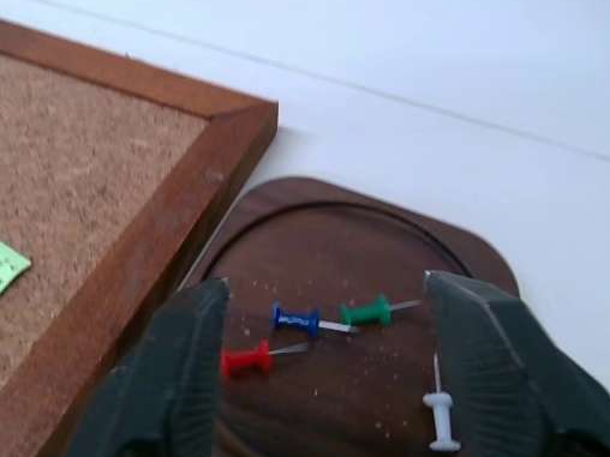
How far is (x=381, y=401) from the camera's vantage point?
0.12 meters

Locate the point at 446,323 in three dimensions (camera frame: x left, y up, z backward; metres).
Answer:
(-0.028, -0.019, -0.095)

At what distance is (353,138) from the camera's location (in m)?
0.19

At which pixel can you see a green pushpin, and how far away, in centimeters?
(365, 311), 13.3 centimeters

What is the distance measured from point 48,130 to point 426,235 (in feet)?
0.45

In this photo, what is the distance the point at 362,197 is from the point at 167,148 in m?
0.07

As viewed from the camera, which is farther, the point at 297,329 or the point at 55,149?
the point at 55,149

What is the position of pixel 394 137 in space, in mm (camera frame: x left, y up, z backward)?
(-36, 37, -195)

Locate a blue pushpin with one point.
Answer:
[294,318]

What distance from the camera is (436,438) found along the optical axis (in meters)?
0.12

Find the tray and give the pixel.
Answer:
[386, 212]

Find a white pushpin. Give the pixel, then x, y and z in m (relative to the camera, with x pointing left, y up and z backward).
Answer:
[442, 414], at (-0.034, -0.046, -0.116)

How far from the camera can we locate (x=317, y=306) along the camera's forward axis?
13.5 centimetres

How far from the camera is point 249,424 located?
0.11 m

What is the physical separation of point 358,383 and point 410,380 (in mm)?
14

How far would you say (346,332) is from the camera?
13.1cm

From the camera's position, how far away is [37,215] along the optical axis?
14.2 centimetres

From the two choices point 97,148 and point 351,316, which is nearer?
point 351,316

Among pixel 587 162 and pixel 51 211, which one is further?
pixel 587 162

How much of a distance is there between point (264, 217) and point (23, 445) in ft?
0.28

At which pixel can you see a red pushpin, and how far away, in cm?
(247, 360), 12.2 cm

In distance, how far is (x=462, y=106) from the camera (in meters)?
0.21
